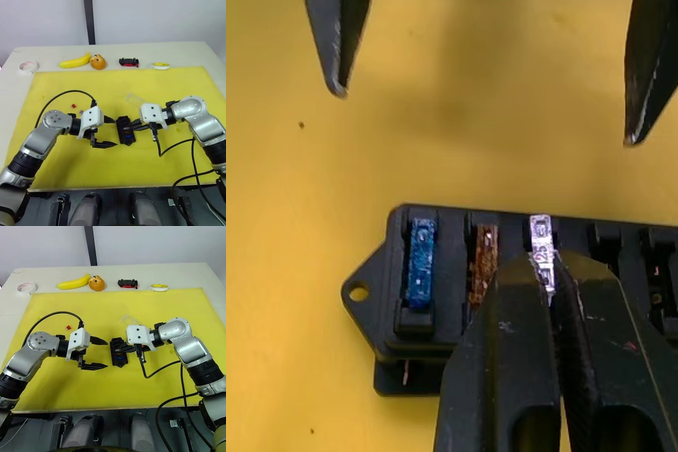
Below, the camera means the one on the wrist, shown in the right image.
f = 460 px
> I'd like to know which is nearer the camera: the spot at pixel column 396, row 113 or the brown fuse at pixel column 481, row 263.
Closer: the brown fuse at pixel column 481, row 263
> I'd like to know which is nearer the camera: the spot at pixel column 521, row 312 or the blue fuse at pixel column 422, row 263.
Closer: the spot at pixel column 521, row 312
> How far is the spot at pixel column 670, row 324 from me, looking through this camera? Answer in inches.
The depth is 4.2 in.
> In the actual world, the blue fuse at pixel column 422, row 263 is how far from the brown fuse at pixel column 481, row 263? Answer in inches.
That's roughly 0.6 in.
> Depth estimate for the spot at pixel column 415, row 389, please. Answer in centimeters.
11.4 cm from the camera.
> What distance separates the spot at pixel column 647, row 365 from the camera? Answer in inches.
Around 2.4 in.
